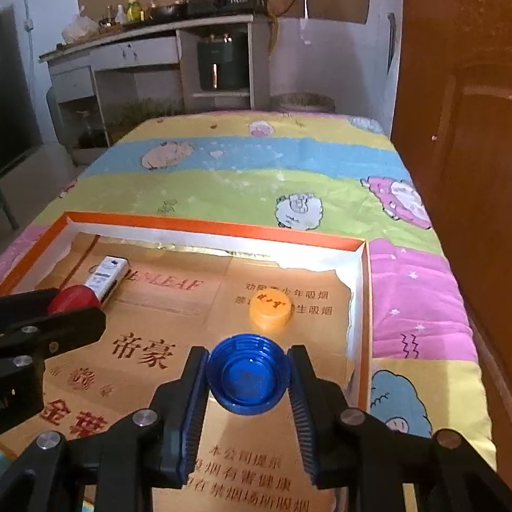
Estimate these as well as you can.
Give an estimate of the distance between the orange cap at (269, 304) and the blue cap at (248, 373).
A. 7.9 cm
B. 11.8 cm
B. 11.8 cm
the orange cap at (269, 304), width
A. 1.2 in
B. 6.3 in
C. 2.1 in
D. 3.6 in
A. 1.2 in
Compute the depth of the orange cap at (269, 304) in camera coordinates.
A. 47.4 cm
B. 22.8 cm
B. 22.8 cm
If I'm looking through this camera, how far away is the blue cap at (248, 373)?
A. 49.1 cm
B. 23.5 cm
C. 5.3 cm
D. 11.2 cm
D. 11.2 cm
